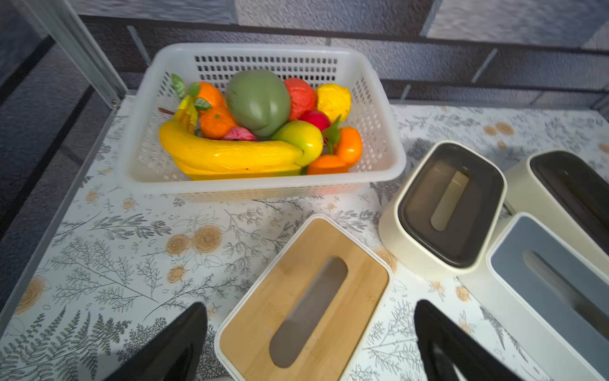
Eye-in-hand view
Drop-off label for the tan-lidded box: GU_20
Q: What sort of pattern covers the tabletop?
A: It has a botanical print of fern-like leaves, thin sprigs and tan round flowers on a white background.
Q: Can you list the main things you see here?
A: White basket, assorted fruit, four slotted-lid boxes, patterned tabletop, dark gripper fingers
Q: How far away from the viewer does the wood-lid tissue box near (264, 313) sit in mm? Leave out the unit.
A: 227
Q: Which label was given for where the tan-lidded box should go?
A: The tan-lidded box should go to GU_20.
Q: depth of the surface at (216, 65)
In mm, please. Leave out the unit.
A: 374
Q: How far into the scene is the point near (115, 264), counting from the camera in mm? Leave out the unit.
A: 286
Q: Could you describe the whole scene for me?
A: A white plastic basket full of colourful fruit, some of which looks artificial, sits at the back of a leaf-patterned table. Several boxes with long slots in their lids are in front and to the right, one with a tan lid and the others darker or grey. Dark gripper fingers show at the bottom edge, and a grey brick-patterned surface is behind the table.
